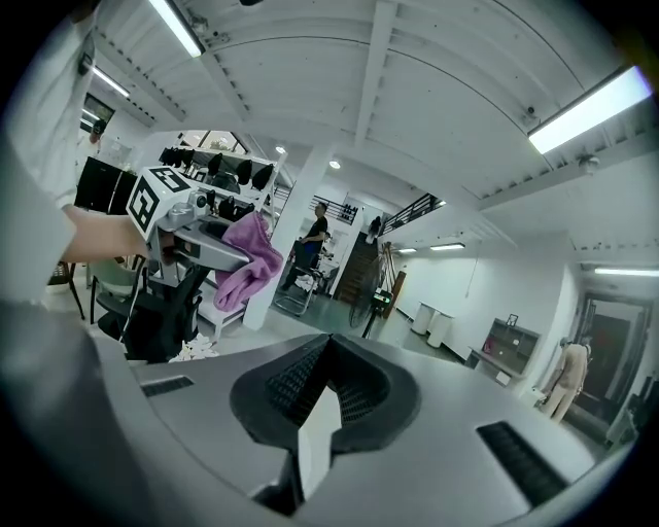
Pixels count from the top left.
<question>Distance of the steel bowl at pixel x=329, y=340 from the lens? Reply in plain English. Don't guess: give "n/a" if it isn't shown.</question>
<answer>n/a</answer>
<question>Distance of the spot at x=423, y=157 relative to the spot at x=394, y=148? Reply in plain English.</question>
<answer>Somewhere around 0.41 m.</answer>
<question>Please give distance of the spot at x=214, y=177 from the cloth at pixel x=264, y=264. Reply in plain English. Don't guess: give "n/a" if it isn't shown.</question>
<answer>That's roughly 2.18 m.</answer>
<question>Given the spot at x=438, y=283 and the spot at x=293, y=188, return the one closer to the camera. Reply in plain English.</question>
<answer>The spot at x=293, y=188, I think.</answer>
